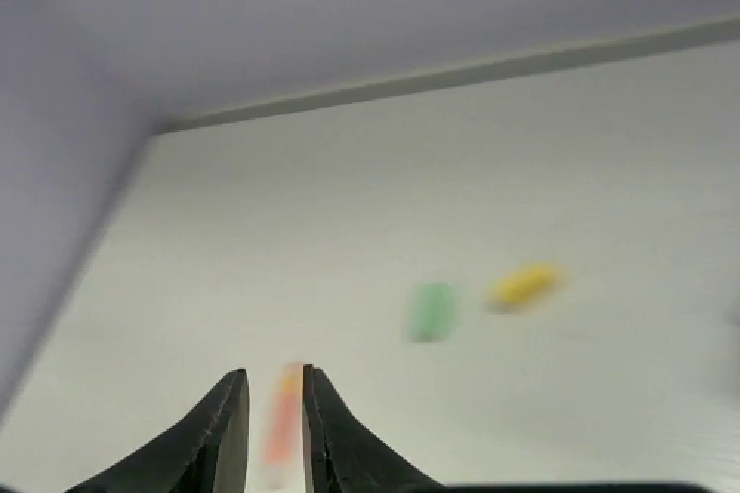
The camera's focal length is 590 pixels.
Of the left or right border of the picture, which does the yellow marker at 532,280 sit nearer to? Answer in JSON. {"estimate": "right"}
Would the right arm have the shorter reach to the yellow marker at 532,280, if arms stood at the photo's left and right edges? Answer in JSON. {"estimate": "yes"}
